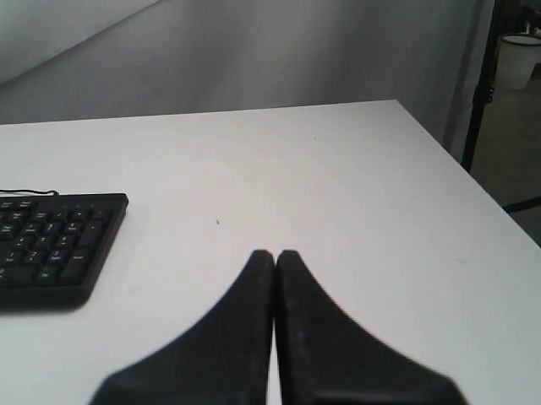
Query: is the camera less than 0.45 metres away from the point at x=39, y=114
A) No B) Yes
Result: A)
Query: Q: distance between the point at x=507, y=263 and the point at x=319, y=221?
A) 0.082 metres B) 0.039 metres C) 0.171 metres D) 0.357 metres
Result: C)
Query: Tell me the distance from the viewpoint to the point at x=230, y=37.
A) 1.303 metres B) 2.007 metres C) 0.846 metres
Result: C)
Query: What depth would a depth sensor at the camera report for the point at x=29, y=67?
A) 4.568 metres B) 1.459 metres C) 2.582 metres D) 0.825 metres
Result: D)
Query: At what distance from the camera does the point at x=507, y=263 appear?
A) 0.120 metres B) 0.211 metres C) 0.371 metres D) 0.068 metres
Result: C)
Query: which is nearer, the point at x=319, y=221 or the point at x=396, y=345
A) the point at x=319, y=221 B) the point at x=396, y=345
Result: B)
